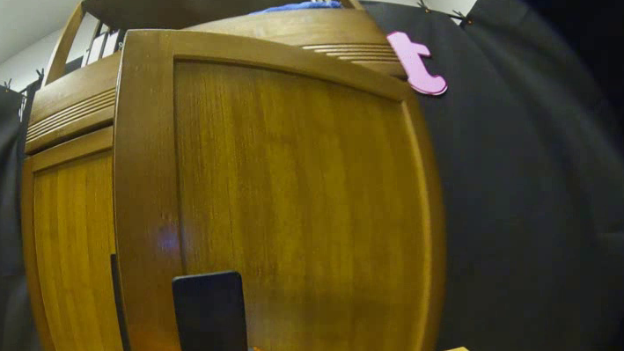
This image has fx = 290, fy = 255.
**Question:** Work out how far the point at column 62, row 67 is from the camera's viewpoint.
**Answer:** around 37.7 cm

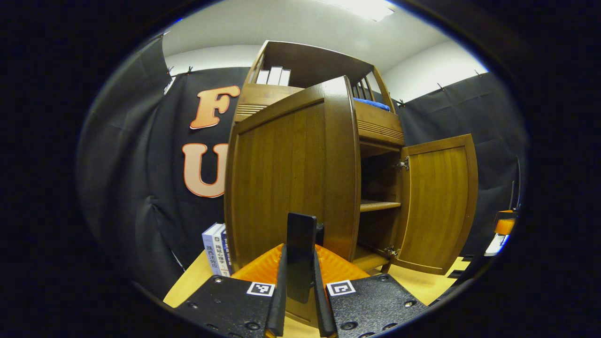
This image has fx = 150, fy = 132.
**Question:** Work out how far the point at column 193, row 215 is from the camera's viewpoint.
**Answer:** around 64.7 cm

